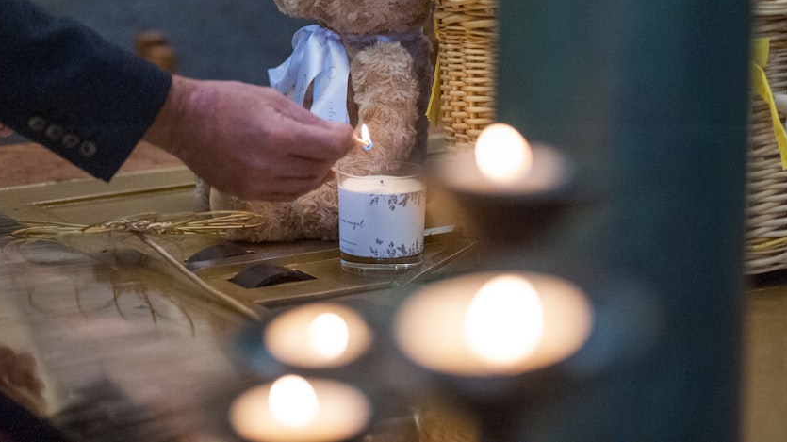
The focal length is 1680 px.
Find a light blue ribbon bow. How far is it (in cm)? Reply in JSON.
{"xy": [317, 71], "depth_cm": 153.5}
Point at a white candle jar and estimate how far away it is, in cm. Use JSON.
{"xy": [382, 218], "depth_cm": 140.3}
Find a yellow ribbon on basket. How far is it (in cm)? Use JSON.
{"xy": [768, 98], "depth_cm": 135.2}
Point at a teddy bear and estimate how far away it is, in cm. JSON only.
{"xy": [351, 45], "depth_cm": 154.7}
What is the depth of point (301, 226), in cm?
151.4
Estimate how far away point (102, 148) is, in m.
1.226
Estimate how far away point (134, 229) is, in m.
1.513
